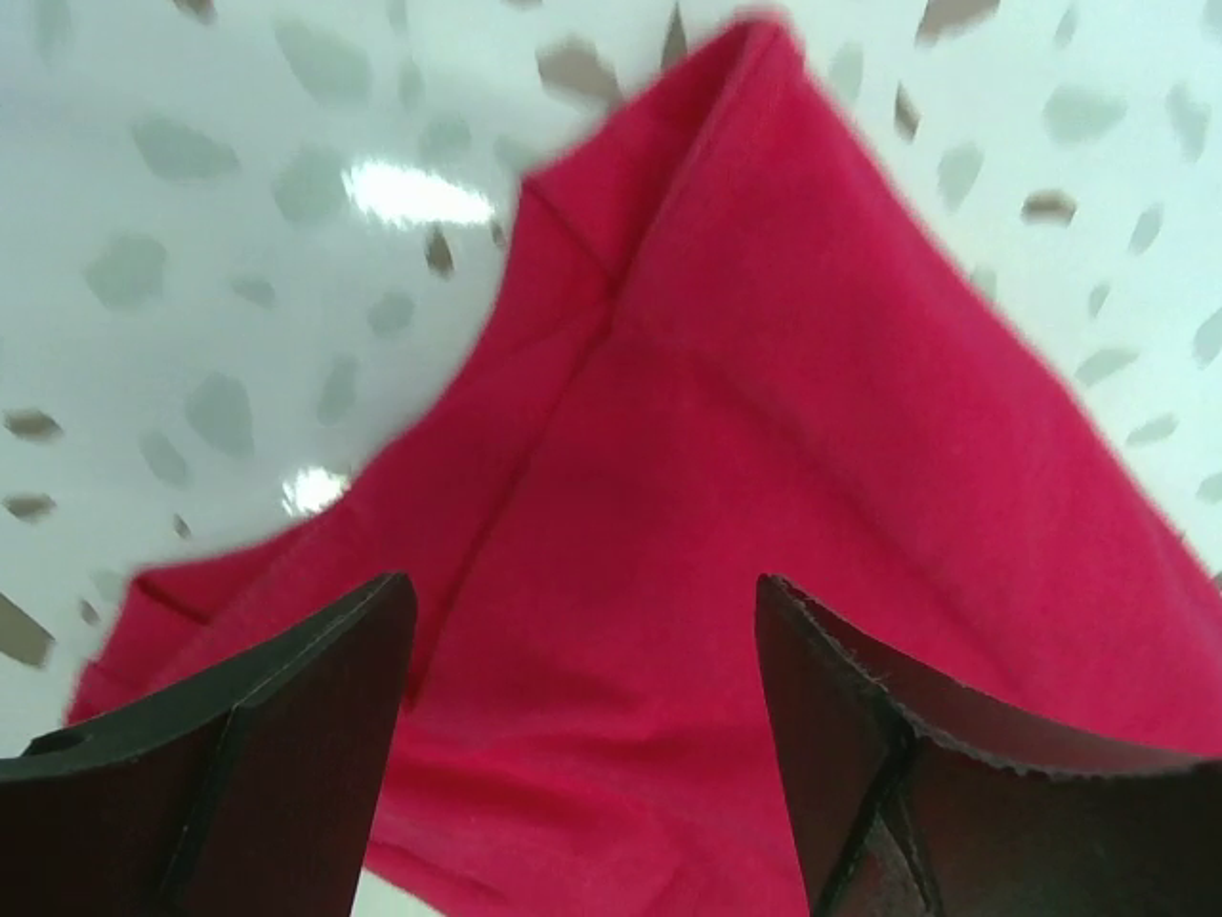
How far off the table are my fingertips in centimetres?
4.5 centimeters
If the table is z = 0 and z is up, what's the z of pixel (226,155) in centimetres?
0.0 centimeters
